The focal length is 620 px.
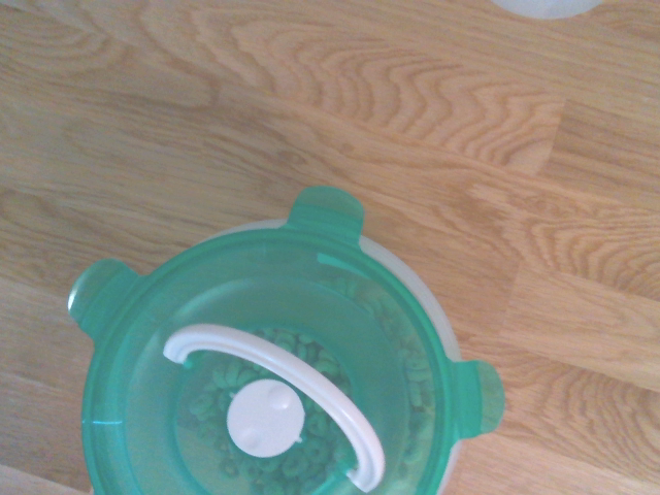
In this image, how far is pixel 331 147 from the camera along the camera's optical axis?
368mm

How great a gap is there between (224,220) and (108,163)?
0.074 m

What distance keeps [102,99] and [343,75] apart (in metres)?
0.141

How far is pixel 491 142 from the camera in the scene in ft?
1.222

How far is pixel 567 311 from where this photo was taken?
1.198ft

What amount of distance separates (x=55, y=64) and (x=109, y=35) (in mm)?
35

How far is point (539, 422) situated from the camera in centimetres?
35.8

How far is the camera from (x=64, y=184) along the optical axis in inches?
14.21

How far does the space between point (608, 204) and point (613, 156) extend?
29mm

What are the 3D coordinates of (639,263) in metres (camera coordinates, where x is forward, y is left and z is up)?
(0.369, -0.180, -0.012)

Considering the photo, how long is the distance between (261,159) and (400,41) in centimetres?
10.8

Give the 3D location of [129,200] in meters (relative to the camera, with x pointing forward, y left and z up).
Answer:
(0.361, 0.116, 0.024)

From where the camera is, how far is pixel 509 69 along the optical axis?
374 mm

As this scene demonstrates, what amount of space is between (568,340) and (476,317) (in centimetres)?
5.4

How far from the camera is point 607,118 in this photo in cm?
37.4

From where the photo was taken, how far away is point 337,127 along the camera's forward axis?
0.369m

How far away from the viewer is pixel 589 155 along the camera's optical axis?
37.3cm

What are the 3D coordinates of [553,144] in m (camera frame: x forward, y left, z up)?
(0.373, -0.131, 0.058)
